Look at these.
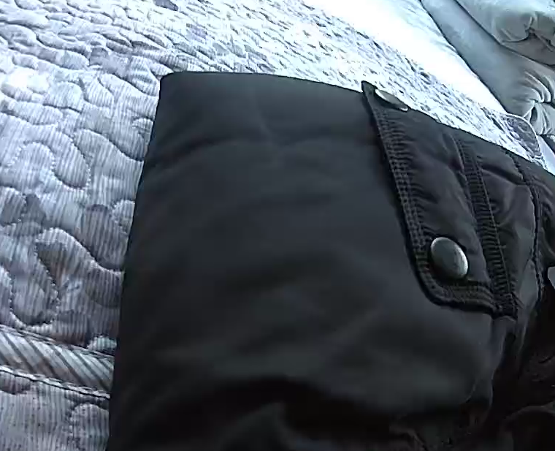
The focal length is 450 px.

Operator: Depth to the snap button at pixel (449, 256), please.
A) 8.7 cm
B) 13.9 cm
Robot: B
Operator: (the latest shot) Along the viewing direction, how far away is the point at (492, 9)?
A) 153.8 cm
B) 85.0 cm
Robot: B
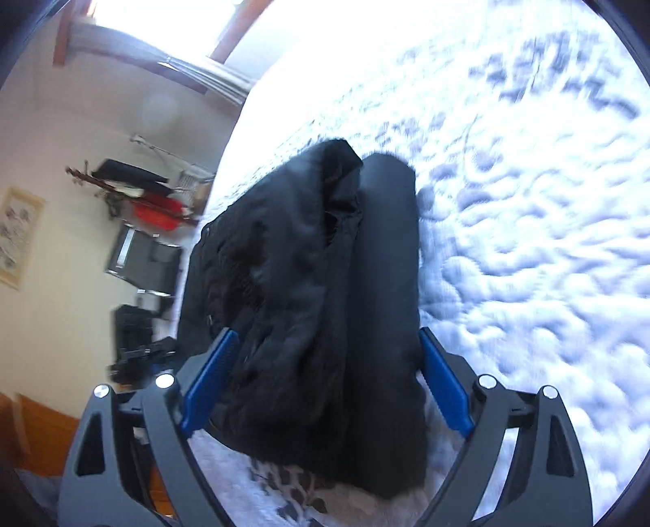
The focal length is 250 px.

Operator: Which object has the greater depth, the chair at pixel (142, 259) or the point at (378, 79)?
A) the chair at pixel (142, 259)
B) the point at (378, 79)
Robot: A
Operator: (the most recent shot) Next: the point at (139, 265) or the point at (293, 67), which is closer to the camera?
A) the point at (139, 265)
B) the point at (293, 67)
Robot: B
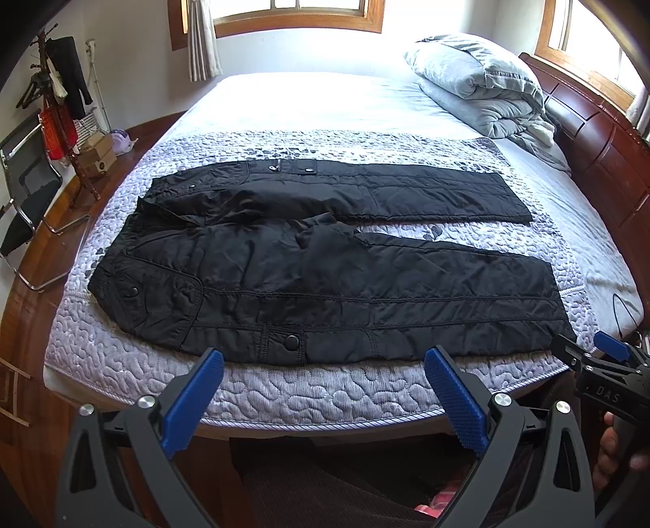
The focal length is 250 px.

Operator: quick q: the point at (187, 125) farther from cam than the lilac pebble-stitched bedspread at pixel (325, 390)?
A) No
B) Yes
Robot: B
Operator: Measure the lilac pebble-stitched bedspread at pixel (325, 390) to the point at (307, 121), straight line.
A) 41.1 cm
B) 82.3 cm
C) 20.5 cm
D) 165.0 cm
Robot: B
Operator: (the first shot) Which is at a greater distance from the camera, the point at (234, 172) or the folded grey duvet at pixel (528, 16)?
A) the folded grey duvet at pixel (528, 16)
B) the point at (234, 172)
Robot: A
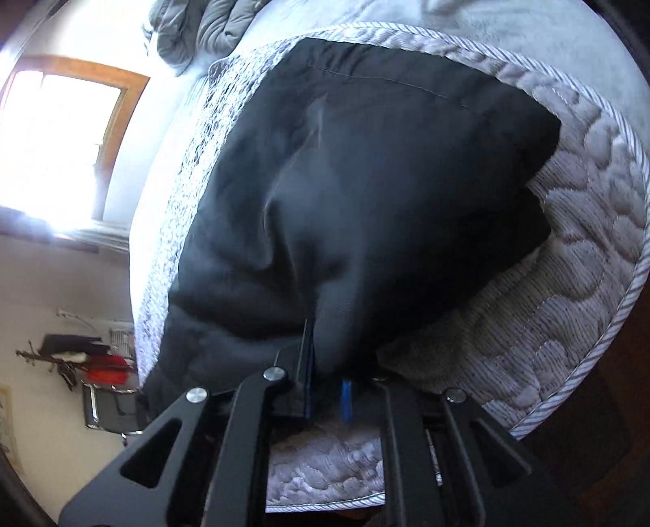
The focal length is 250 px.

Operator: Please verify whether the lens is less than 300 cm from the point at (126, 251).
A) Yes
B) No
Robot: A
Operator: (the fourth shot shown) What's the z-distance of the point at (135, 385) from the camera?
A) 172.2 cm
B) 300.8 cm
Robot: A
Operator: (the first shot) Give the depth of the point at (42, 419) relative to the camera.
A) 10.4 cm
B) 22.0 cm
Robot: A
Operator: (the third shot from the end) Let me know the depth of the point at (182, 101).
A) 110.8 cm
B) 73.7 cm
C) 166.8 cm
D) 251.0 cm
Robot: C
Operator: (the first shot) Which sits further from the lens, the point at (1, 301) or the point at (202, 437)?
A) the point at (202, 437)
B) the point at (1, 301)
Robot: B
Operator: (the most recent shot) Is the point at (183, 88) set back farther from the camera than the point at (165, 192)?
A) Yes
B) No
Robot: A
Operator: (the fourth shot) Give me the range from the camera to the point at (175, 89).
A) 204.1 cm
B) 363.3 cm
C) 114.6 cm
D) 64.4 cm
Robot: C
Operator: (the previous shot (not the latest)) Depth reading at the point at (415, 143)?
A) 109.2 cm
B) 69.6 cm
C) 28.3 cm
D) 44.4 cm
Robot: B
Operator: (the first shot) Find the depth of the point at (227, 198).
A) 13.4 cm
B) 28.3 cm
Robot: A
